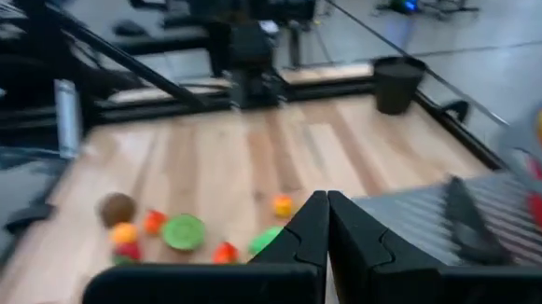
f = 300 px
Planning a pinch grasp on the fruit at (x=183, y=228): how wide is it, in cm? About 5.1 cm.
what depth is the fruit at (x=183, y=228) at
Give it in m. It's about 0.389 m away.
